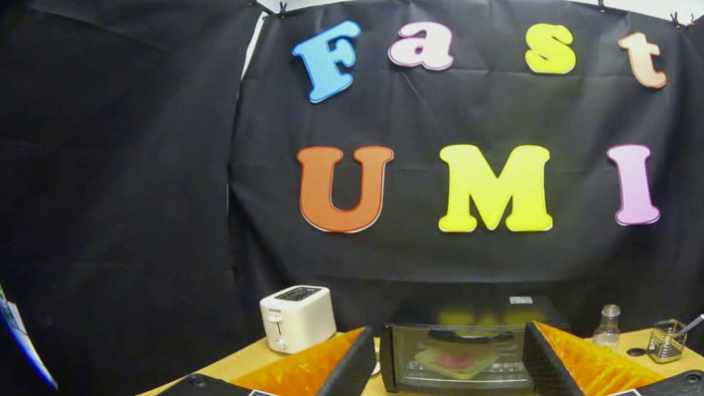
the point at 425,233/the point at 245,122 farther from lens: point at 245,122
the point at 254,90/the point at 447,45 farther from lens: point at 254,90
the point at 590,43/the point at 696,292 farther from lens: point at 590,43
depth of the point at 247,127 (metres): 1.032
distance from the point at 425,233 to the point at 247,127 (metres): 0.707
est. distance the point at 254,90 to the point at 696,292 (metres): 1.670
